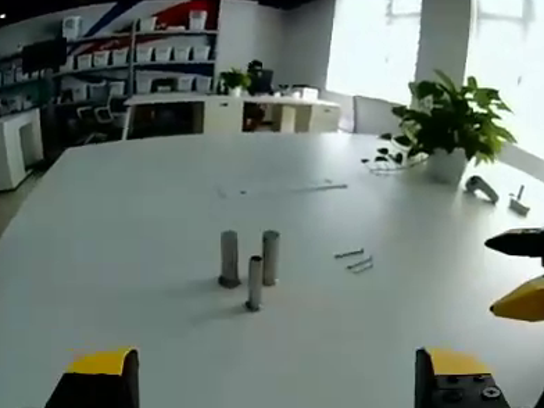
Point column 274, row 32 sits 16.5 feet from the camera.
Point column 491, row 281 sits 1.2 feet from the camera.
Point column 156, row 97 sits 10.3 feet from the camera.
